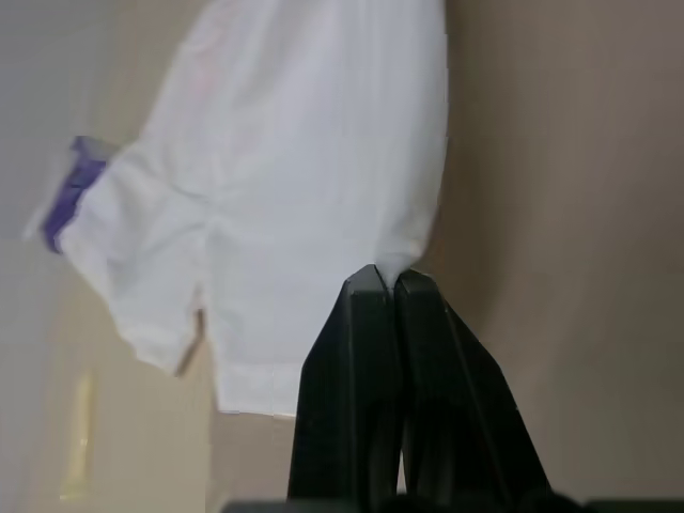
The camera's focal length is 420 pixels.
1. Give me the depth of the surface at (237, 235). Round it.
26 cm
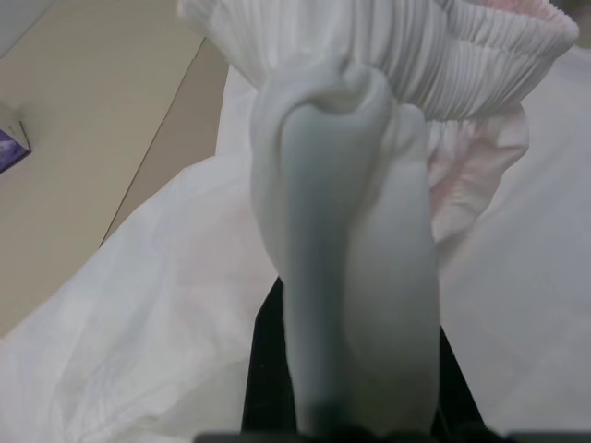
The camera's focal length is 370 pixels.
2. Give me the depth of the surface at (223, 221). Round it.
21 cm
